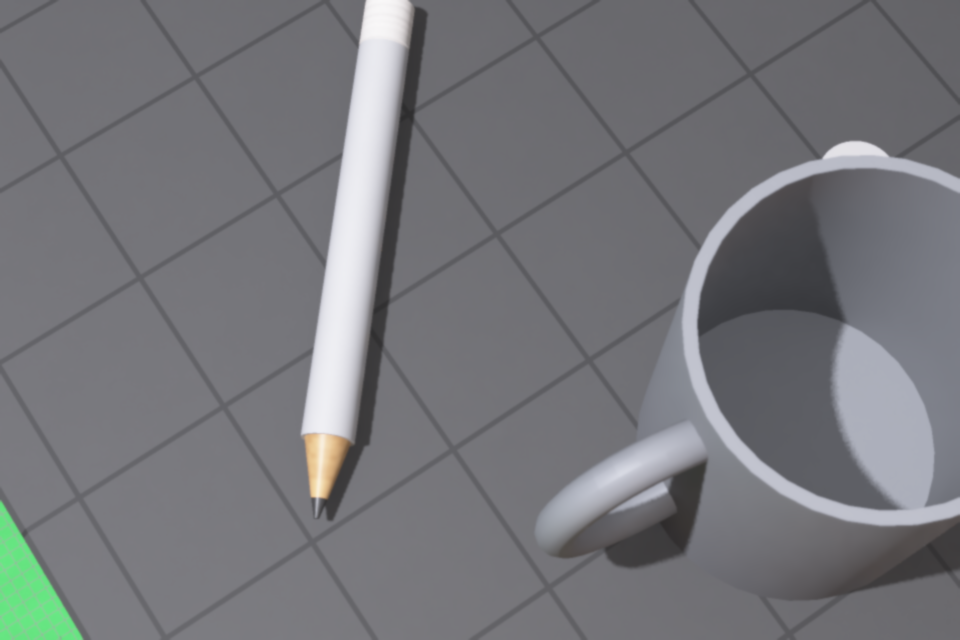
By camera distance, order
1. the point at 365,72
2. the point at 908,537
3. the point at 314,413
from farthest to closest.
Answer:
the point at 365,72 → the point at 314,413 → the point at 908,537

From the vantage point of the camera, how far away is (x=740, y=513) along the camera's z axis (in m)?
0.349

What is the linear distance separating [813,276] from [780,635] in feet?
0.299

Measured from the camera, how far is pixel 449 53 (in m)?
0.458

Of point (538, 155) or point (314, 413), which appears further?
point (538, 155)

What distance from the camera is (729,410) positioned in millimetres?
420

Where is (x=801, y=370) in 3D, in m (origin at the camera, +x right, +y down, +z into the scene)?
(0.085, 0.013, 0.424)

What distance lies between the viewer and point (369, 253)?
425 millimetres

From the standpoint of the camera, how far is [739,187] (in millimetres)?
445

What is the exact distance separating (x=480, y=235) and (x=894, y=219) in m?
0.121

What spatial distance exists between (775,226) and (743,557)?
78 millimetres

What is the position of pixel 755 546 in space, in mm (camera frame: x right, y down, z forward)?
(62, 51, 364)

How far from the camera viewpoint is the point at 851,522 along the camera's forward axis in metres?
0.318

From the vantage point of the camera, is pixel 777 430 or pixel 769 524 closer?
pixel 769 524

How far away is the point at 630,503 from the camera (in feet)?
1.275

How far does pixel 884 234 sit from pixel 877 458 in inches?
2.84

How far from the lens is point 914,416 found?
42.0 cm
